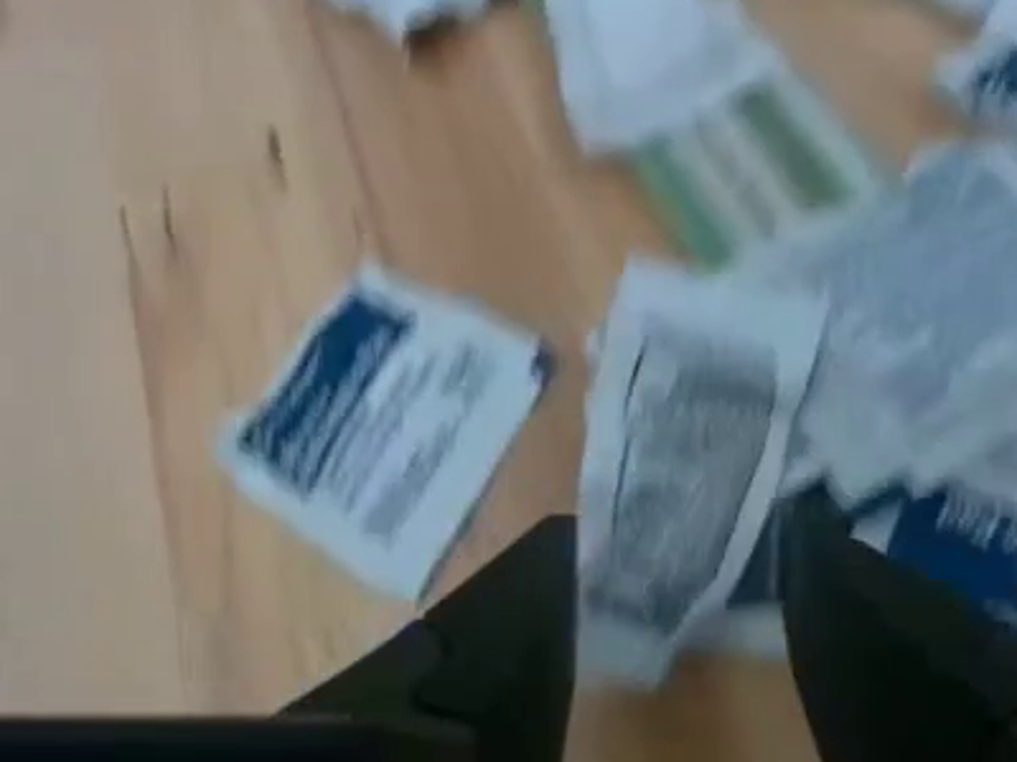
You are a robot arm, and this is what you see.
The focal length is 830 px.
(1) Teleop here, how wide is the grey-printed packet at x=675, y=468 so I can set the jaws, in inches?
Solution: 1.2 inches.
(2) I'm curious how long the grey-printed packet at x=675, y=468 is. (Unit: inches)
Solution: 2.6 inches.
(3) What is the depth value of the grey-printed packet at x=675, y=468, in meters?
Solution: 0.128 meters.
